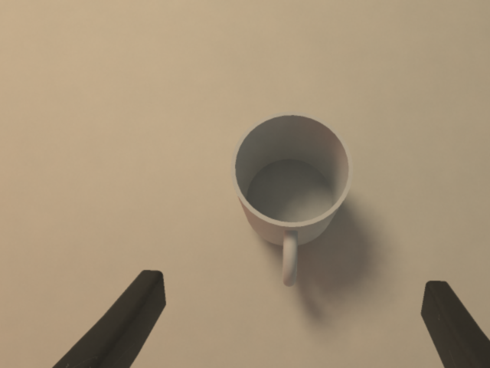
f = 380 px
[INFO] fingertip aim correction toward point <321, 87>: 0.021 m right, 0.053 m up.
[INFO] remaining stroke from fingertips to point <218, 257>: 0.168 m.
[INFO] jaw tip to point <399, 125> distance: 0.275 m.
[INFO] point <321, 87> depth: 0.389 m.
[INFO] L/R of point <218, 257> w.r.t. gripper: Left.
